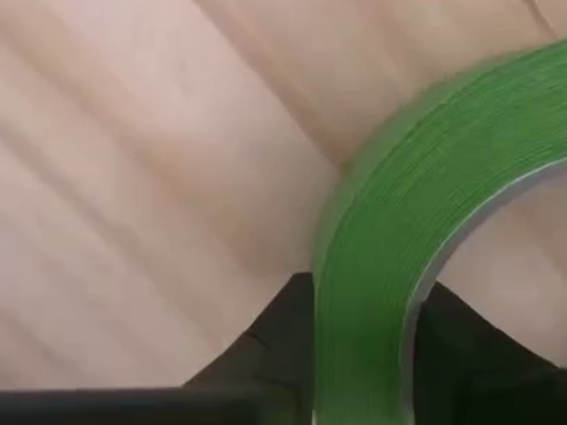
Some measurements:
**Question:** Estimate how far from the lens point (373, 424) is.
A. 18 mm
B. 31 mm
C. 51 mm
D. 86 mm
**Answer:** D.

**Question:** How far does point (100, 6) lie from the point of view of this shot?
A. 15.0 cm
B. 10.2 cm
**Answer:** B.

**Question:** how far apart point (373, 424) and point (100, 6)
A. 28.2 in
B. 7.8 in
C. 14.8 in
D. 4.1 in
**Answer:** D.

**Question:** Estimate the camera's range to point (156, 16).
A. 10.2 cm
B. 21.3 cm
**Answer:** A.

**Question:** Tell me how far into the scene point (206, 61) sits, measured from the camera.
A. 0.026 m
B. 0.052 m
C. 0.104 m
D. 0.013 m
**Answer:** C.

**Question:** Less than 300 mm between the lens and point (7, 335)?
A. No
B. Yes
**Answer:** B.

